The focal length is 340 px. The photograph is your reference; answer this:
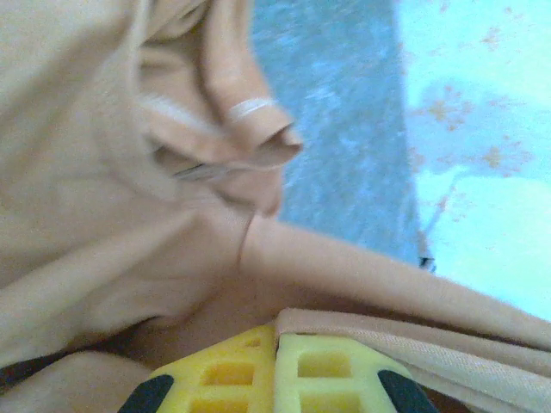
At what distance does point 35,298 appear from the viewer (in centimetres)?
10.4

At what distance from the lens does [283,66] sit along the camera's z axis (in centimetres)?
22.8

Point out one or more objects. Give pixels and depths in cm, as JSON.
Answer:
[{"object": "t-shirt", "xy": [103, 215], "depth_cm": 12.3}]

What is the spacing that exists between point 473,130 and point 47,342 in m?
0.48

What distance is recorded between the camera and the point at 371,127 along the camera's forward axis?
13.31 inches

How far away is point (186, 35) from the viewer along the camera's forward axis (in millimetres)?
130

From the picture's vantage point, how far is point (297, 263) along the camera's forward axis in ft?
0.28

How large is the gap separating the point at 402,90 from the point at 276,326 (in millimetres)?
387

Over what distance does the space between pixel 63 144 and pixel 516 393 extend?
5.36 inches

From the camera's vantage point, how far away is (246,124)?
12.9 centimetres

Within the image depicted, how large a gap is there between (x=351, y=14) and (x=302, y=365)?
0.31 meters

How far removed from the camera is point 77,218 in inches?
4.66

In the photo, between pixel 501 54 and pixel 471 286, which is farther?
pixel 471 286

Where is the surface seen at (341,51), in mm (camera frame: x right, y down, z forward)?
(59, -131, 283)

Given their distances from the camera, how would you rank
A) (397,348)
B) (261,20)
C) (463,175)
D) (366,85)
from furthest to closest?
(463,175)
(366,85)
(261,20)
(397,348)

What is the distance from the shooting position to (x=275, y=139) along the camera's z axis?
152 mm

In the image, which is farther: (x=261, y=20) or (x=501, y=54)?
(x=501, y=54)

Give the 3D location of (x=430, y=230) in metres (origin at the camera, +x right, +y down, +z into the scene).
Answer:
(0.252, 0.036, 0.533)
